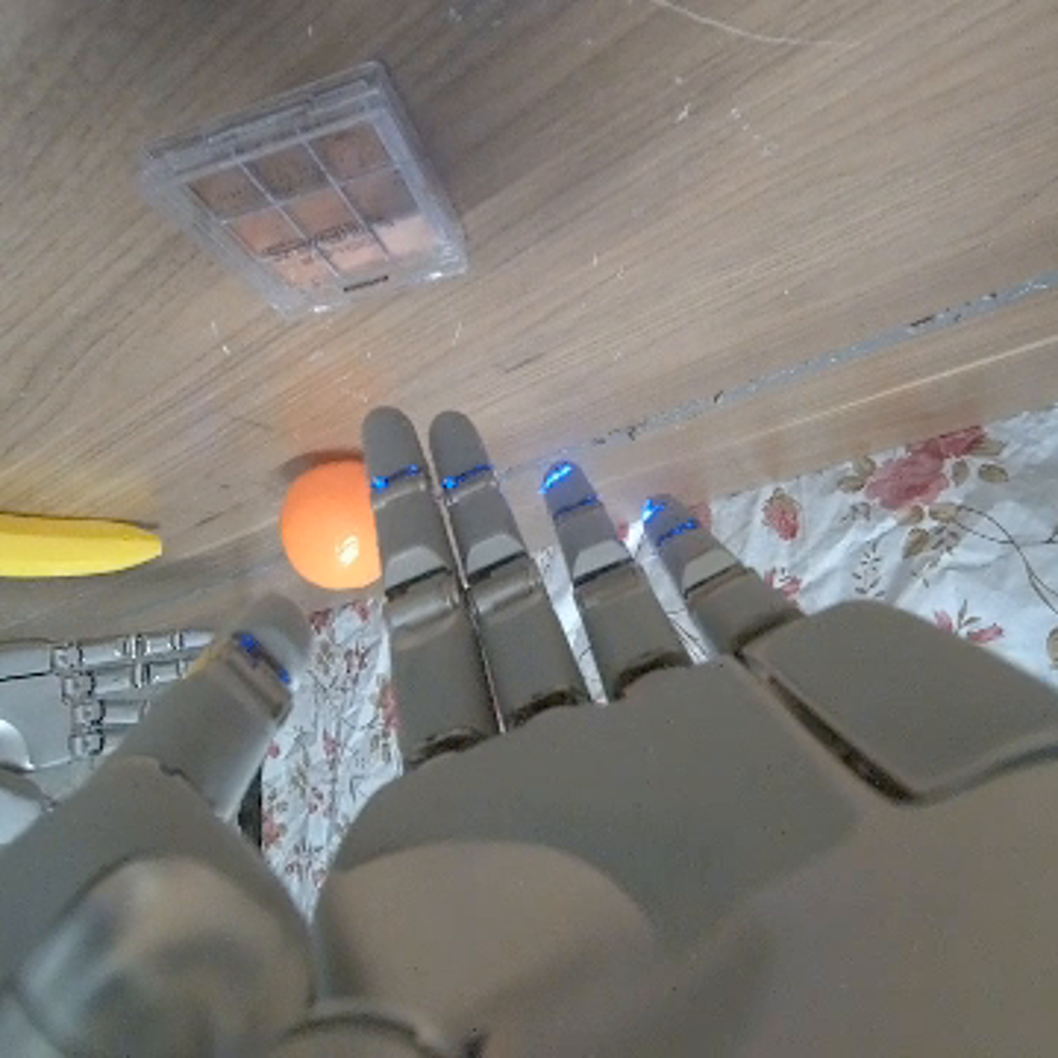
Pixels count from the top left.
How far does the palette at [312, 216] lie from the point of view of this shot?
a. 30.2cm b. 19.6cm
b
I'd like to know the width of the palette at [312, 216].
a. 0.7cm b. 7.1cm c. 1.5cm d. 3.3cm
b
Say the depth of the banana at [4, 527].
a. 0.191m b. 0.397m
b
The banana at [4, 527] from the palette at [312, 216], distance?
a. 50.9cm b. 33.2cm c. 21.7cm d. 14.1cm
b
